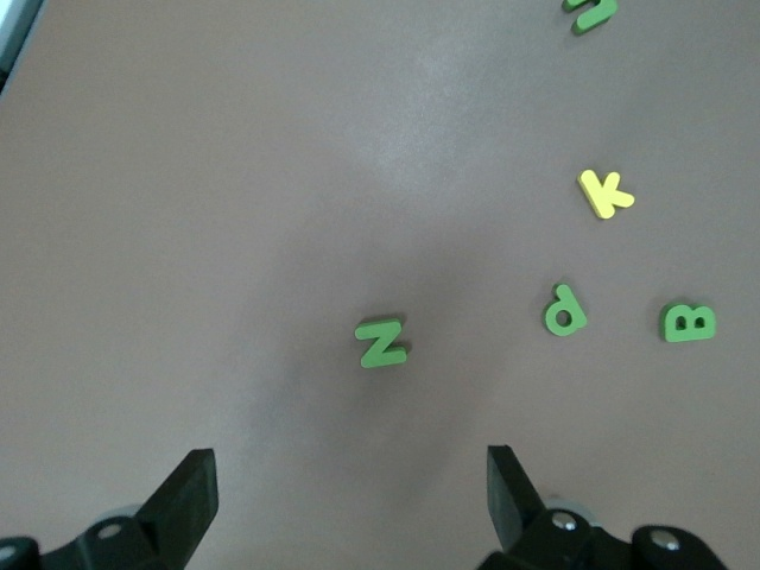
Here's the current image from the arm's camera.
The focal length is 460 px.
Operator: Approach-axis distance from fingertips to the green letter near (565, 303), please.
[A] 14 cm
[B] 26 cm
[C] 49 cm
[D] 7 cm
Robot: A
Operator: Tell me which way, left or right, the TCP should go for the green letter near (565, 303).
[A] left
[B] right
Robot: B
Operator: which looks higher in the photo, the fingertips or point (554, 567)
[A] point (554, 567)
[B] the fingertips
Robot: B
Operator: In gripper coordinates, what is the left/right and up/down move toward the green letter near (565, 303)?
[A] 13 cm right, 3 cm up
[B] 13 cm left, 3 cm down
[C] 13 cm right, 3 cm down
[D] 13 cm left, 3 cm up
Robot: A
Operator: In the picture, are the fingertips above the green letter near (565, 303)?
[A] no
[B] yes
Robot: A
